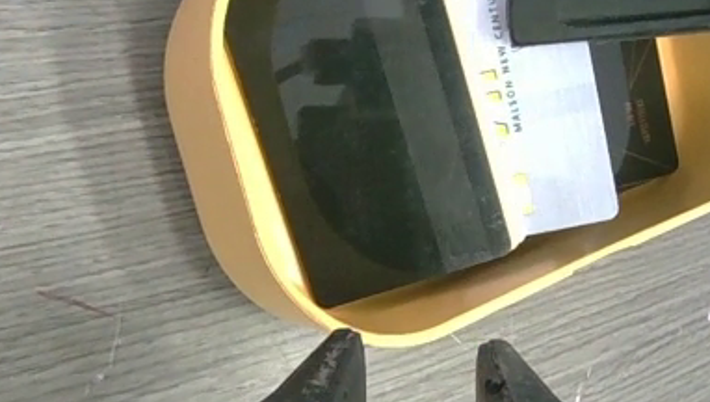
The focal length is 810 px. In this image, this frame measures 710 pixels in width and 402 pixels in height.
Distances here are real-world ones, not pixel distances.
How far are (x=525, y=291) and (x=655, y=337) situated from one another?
0.375ft

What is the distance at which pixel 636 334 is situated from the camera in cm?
28.3

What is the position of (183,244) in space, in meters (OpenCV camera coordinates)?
(-0.042, 0.011, 0.201)

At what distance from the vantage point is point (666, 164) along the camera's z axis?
0.269 metres

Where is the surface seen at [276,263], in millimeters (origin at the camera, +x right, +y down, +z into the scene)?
(-16, 13, 168)

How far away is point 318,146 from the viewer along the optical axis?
0.202m

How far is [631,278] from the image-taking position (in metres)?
0.282

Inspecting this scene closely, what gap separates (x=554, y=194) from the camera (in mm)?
201

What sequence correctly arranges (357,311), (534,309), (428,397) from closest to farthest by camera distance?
(357,311), (428,397), (534,309)

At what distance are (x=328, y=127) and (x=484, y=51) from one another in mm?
42

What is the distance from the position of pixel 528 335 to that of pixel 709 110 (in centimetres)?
10.0

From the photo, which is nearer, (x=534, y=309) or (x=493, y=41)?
(x=493, y=41)

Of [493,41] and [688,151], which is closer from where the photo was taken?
[493,41]

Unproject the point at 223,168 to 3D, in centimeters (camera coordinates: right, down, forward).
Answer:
(-2.7, -0.6, 17.1)

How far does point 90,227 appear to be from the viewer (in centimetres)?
19.0

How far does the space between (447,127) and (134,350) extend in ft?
0.302

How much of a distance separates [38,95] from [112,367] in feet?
0.209

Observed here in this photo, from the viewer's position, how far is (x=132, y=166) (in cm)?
19.6

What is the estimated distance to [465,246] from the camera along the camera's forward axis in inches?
7.89

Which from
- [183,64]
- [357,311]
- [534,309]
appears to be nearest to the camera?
[183,64]

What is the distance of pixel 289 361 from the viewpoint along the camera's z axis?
0.214 m

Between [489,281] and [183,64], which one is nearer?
[183,64]

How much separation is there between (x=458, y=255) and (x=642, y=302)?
4.61 inches
